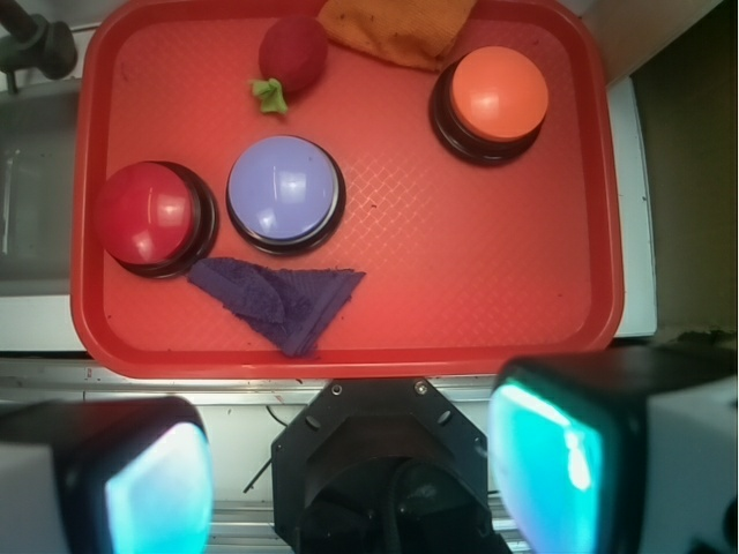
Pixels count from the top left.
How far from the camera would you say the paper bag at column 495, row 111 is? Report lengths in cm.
I can't answer that: there isn't a paper bag in the photo.
